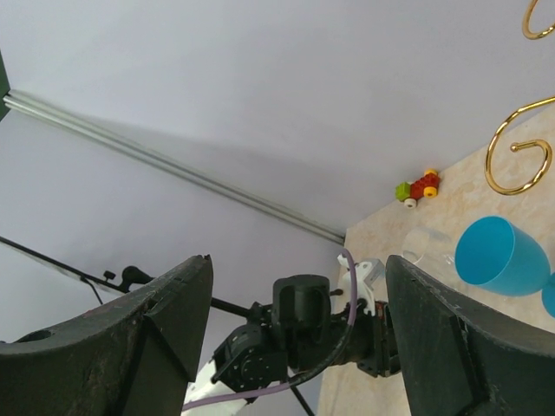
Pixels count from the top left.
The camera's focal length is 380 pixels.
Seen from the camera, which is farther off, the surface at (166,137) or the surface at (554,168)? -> surface at (166,137)
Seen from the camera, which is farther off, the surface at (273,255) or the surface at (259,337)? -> surface at (273,255)
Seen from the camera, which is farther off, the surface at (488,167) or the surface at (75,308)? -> surface at (75,308)
